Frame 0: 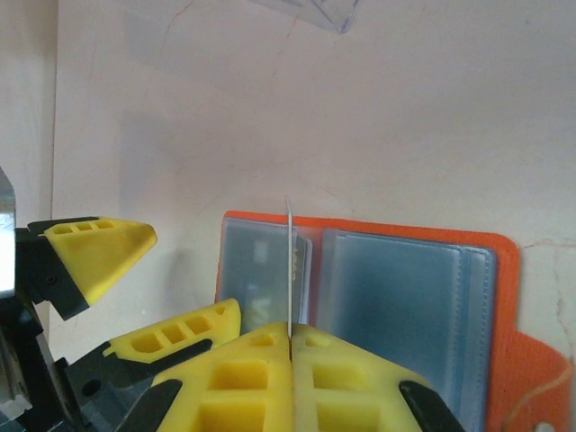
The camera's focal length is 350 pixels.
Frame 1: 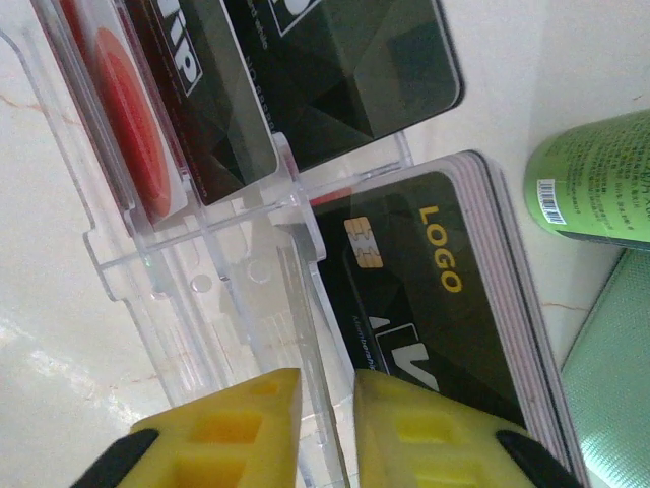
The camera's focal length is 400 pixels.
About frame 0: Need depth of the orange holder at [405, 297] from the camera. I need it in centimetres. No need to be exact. Approx. 13 centimeters.
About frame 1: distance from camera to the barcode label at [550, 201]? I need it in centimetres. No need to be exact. Approx. 16 centimeters.
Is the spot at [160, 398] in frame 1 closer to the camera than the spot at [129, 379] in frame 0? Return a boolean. False
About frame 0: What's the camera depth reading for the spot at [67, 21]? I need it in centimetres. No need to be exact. Approx. 55 centimeters.
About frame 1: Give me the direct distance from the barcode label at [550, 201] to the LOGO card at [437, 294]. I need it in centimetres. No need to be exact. Approx. 12 centimeters.
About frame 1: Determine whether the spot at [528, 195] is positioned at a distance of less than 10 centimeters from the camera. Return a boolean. False
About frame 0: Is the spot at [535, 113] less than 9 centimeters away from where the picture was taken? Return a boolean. False
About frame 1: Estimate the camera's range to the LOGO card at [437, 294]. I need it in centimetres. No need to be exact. Approx. 7 centimeters.
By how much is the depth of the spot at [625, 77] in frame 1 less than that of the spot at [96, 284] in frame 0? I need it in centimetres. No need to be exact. 5 centimeters.
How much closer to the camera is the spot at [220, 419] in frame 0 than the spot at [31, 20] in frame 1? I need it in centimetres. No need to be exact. 9 centimeters.
